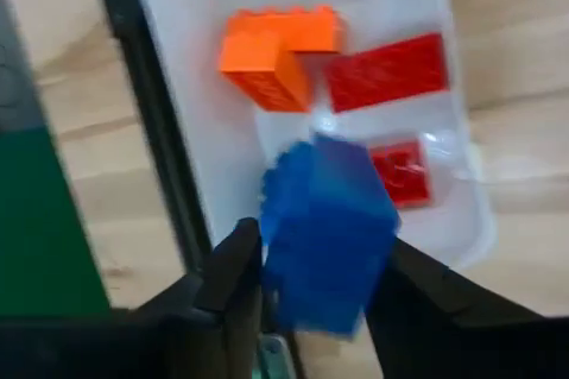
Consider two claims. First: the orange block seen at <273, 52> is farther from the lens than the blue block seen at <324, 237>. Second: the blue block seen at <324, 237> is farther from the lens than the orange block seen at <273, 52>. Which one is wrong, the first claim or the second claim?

the second claim

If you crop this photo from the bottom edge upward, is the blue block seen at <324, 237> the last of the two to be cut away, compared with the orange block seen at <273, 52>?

no

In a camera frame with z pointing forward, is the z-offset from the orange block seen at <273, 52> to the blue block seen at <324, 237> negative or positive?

negative

